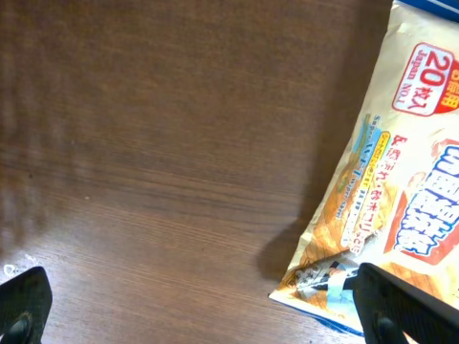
Lateral offset direction of the snack bag at column 412, row 213 relative to the TCP: left or right?
right
How far forward of the tool tip is the snack bag at column 412, row 213, along the tool axis? I need it in millimeters.
91 mm
